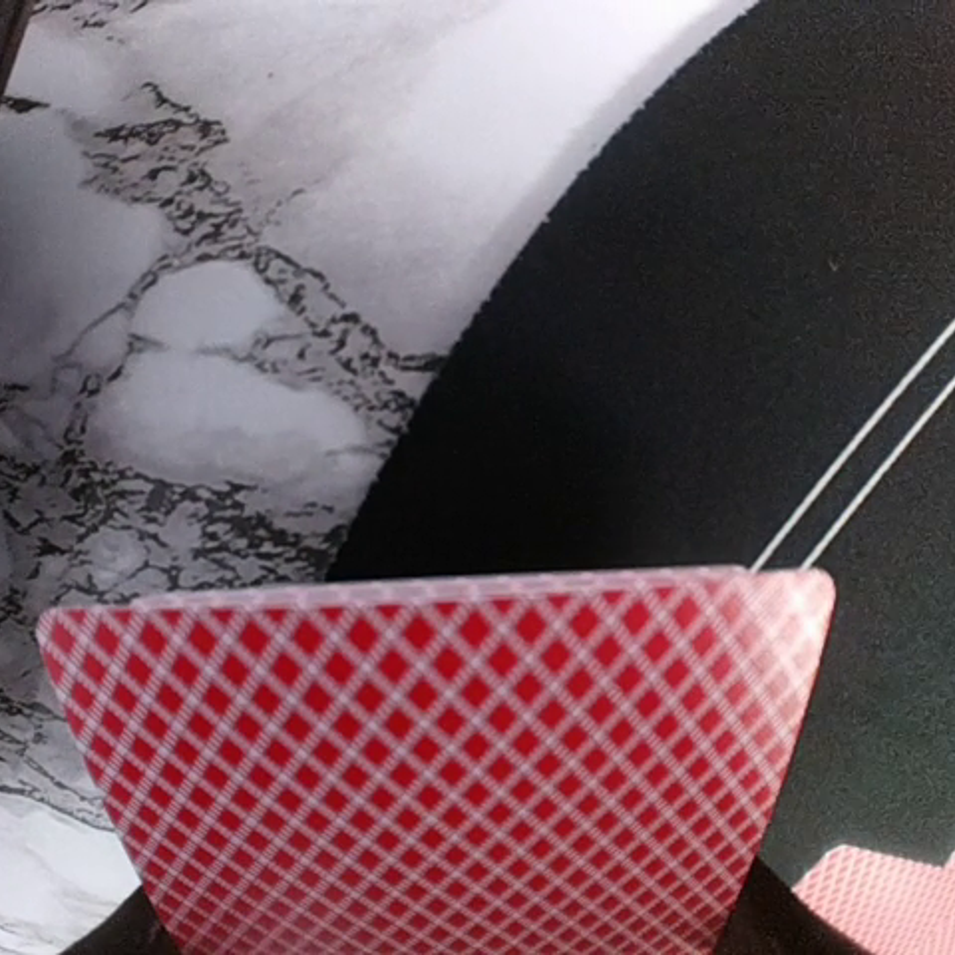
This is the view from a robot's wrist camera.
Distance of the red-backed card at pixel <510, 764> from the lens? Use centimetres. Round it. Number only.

5

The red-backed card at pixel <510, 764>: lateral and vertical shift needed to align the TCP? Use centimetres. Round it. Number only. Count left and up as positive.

(+0, +5)

